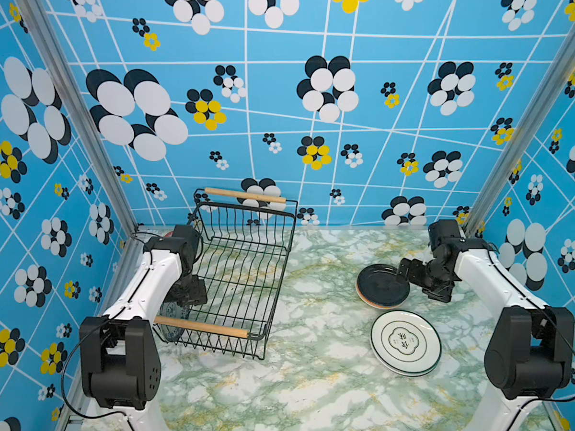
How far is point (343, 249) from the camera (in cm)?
117.1
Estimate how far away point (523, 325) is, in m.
0.497
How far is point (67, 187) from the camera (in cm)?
91.0
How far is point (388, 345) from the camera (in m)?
0.922
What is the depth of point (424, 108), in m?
0.944
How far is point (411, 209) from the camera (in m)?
1.217
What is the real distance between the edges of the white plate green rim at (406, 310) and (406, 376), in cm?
18.5
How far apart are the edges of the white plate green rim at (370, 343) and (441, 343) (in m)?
0.183
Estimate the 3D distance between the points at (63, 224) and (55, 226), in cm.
3.3
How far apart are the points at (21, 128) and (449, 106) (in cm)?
102.6
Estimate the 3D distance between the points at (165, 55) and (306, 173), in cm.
49.7
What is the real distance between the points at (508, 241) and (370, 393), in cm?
64.2
